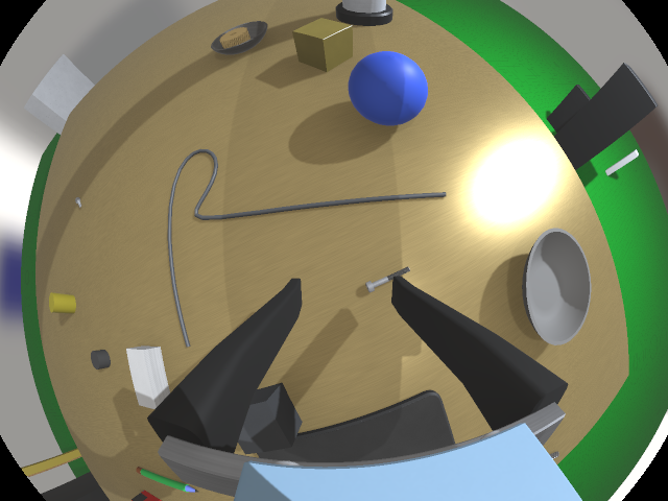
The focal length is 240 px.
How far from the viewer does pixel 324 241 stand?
17.4 centimetres

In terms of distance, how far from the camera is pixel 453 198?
17.4 cm

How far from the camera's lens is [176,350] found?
0.537ft

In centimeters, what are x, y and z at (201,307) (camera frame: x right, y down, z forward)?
(-10.8, 4.7, 17.0)

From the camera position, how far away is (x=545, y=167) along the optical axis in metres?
0.17

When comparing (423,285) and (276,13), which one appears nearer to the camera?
(423,285)

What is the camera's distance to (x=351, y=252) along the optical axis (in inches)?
6.74

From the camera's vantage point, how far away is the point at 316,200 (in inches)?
7.12

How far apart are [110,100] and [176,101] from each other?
0.971 feet

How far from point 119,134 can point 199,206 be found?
0.27m

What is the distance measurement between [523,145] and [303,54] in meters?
0.27

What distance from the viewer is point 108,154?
0.23 m

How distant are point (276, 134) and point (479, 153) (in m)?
0.19

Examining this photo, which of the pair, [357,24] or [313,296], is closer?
[313,296]

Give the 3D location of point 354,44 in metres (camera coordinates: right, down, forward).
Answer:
(0.026, -0.266, 0.224)

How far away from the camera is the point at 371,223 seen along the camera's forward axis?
174 mm

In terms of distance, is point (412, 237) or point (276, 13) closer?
point (412, 237)
